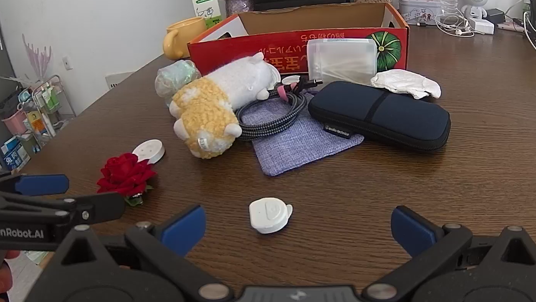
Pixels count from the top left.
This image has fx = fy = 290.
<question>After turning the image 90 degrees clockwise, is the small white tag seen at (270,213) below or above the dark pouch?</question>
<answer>above</answer>
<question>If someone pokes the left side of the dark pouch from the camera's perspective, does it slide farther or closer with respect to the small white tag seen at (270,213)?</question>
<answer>farther</answer>
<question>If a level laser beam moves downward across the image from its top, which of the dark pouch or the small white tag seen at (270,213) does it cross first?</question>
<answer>the dark pouch</answer>
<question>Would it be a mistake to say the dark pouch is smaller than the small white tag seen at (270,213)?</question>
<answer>yes</answer>
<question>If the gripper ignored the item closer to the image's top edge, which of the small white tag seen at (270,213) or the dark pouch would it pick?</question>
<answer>the small white tag</answer>
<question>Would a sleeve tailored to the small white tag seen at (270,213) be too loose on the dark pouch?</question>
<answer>no</answer>
